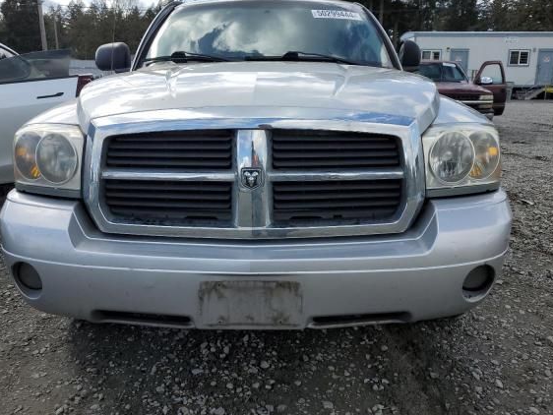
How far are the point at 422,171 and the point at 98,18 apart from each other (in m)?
43.5

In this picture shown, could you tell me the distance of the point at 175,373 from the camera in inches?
89.7

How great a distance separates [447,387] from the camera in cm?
219

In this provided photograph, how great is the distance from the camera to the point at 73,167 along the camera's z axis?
1996 millimetres

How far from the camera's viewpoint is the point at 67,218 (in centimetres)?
191

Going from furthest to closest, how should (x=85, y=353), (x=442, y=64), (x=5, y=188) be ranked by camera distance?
(x=442, y=64)
(x=5, y=188)
(x=85, y=353)

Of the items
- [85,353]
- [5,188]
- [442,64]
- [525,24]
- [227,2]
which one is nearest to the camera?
[85,353]

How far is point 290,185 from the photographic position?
194 cm

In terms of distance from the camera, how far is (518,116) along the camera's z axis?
16.3m

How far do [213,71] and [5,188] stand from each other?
3997mm

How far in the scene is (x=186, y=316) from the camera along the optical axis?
1.85 m

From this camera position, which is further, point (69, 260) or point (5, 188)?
point (5, 188)

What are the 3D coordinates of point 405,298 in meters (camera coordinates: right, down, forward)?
(0.49, 0.34, 1.86)

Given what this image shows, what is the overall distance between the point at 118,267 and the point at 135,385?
27.5 inches

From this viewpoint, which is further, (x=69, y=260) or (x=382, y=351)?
(x=382, y=351)

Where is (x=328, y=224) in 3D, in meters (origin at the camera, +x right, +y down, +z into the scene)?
(0.20, 0.07, 1.95)

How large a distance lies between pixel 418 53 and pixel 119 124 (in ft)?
8.34

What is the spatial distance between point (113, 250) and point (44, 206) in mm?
391

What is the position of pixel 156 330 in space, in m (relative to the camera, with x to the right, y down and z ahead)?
(-0.64, 0.66, 2.62)

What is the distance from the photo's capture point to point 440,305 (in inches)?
75.7

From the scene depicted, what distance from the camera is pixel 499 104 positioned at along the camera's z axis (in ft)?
44.4

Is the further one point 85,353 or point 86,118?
point 85,353

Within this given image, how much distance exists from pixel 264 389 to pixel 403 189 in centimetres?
106
